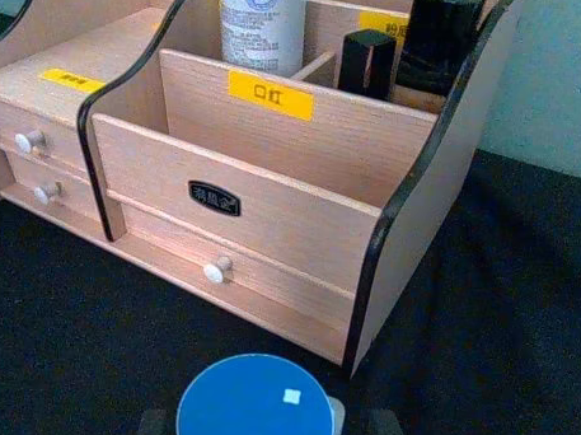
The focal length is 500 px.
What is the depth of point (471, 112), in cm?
25.0
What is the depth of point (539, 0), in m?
0.328
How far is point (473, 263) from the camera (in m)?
0.296
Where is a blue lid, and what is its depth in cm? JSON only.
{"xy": [254, 414], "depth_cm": 16.7}
